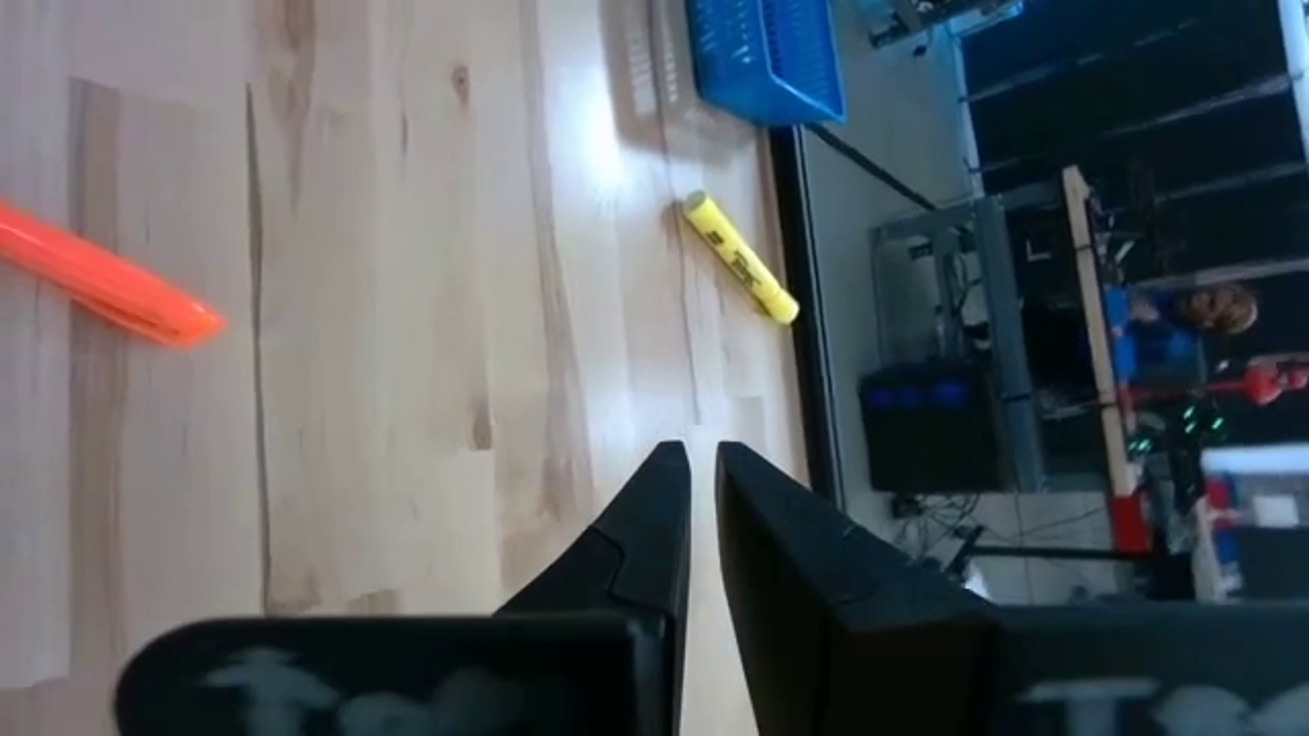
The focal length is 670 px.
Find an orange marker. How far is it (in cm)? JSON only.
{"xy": [107, 283], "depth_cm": 16.8}
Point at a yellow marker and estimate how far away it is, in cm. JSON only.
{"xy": [702, 213], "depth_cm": 38.5}
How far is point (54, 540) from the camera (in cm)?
16.0
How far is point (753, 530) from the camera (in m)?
0.08
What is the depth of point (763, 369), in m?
0.44
